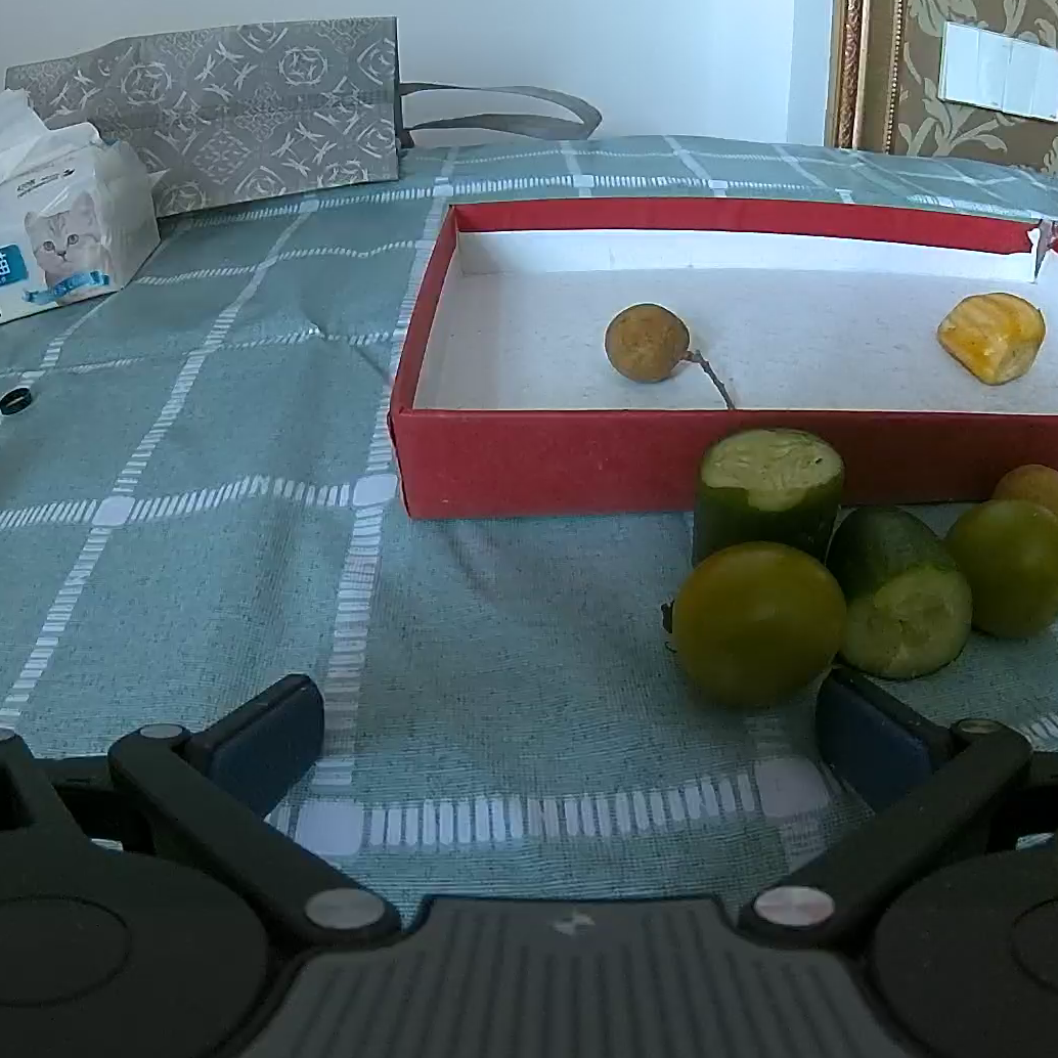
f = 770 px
Q1. If the image is split into two equal columns numbered 0 and 1 from the right, which holds the green fruit at <758, 620>, column 1 or column 0?
[A] column 1 [B] column 0
A1. B

Q2. A person stands in front of the camera, facing it. Which of their hands, left or right, is nearer to the green fruit at <758, 620>?
[A] left [B] right
A2. A

Q3. When rendering a z-buffer whose values increase with distance from the camera, which has the smaller value, the green fruit at <758, 620> or the small brownish-yellow fruit at <644, 338>?
[A] the green fruit [B] the small brownish-yellow fruit
A3. A

